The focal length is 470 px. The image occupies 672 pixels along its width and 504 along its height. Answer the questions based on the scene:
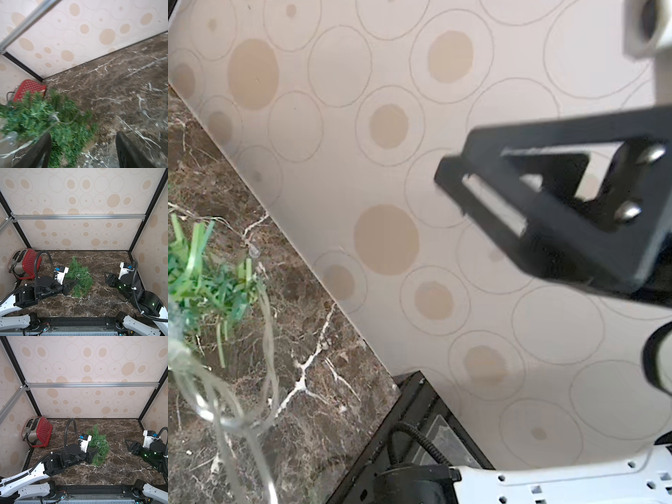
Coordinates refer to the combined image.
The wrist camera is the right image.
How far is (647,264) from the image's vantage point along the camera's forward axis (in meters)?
0.205

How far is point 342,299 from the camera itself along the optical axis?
0.798 metres

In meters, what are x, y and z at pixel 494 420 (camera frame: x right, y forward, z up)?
(0.099, 0.770, -0.235)

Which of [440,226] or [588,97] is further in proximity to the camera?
[440,226]

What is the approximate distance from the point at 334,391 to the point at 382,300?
19.6 centimetres

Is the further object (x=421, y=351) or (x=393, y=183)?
(x=421, y=351)

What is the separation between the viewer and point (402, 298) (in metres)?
0.766

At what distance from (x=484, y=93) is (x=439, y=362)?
0.368 m

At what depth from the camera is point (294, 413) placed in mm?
538

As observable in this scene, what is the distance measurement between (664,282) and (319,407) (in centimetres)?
44.7

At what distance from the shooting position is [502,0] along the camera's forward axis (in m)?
0.626

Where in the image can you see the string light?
[230,424]

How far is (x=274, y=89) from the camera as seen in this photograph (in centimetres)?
74.0

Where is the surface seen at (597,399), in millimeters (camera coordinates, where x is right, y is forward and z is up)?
(214, 715, -181)

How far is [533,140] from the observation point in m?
0.215

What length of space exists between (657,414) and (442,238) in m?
0.323

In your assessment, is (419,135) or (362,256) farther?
(362,256)

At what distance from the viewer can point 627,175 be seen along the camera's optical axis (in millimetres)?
217
